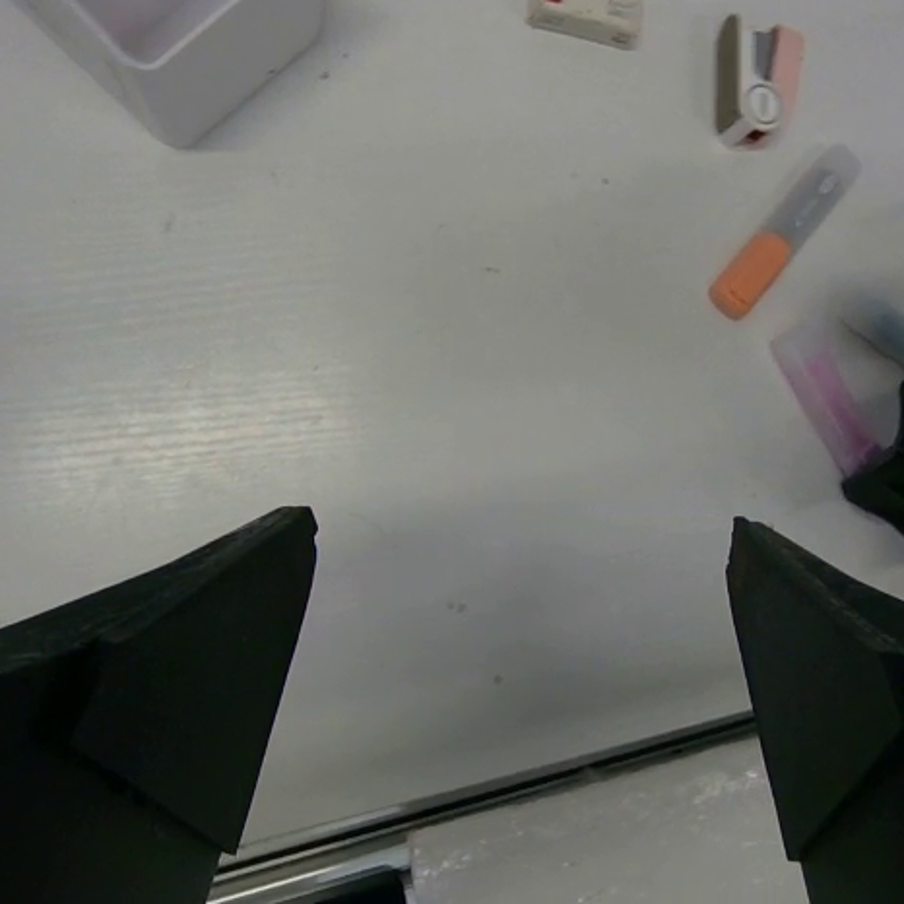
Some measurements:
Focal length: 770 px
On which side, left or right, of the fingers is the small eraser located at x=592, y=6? right
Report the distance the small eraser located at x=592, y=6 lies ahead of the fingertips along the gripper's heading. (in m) around 0.320 m
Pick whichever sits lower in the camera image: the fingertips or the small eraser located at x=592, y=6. the fingertips
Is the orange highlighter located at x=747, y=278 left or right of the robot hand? right
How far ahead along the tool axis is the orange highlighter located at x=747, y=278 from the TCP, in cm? around 23.1 cm
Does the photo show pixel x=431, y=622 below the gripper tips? yes
